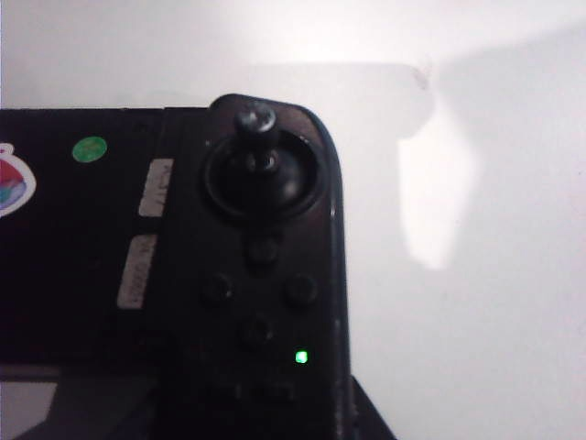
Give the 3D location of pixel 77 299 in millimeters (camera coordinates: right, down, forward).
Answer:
(-53, 19, 100)

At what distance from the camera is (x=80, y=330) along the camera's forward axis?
0.10 metres

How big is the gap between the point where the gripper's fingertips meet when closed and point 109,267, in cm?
4.6

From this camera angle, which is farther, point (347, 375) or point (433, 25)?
point (433, 25)

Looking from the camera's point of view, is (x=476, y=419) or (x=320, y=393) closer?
(x=320, y=393)

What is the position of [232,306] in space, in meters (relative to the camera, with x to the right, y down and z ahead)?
(-0.014, 0.018, 0.087)

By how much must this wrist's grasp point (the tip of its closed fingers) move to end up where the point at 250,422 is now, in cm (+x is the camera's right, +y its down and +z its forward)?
(0.0, 0.0, -2.0)

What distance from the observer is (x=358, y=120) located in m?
0.16

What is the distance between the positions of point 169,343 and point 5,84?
153 mm

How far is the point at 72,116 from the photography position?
0.13 m

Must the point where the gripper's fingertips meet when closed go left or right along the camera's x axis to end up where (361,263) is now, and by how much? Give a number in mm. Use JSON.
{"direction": "right", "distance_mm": 29}

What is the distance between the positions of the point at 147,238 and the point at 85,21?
0.14 metres

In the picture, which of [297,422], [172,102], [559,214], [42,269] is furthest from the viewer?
[172,102]

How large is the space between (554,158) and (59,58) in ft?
0.66

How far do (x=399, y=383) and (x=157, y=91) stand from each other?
140 millimetres

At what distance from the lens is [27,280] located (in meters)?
0.10

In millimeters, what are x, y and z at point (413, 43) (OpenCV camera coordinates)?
(49, -74, 177)

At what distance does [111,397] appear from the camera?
115mm

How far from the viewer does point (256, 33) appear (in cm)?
18.3

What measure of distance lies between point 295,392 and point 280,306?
0.02m

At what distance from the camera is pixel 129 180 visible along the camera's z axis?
116 mm

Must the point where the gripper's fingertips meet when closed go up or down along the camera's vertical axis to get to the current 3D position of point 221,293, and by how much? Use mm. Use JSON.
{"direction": "up", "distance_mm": 22}

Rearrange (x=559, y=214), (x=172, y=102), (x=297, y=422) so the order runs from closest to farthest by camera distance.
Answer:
(x=297, y=422)
(x=559, y=214)
(x=172, y=102)

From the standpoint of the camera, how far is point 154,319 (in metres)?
0.09

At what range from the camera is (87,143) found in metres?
0.12

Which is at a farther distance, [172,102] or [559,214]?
[172,102]

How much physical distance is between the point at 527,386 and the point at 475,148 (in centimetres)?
8.0
